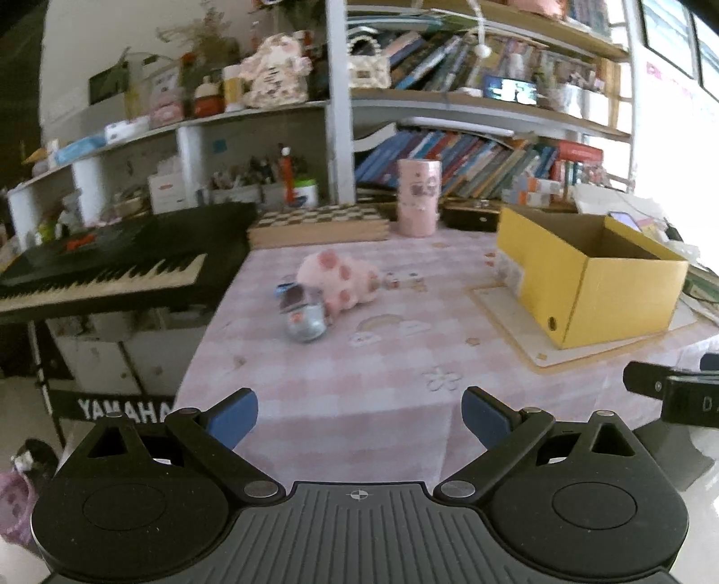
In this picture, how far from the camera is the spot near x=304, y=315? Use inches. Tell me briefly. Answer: 14.0 inches.
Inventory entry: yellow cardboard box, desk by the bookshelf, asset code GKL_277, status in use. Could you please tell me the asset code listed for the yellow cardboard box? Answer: GKL_277
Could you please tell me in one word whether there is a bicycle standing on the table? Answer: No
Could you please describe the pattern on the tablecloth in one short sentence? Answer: The tablecloth has a pink and white checked pattern.
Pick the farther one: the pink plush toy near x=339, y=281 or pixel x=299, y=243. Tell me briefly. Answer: I'd go with pixel x=299, y=243.
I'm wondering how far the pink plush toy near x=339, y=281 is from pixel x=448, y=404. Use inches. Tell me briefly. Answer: 7.5 inches or so.
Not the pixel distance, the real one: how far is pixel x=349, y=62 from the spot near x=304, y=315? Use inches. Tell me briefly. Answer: 25.0 inches
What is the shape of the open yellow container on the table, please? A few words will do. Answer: A rectangular box
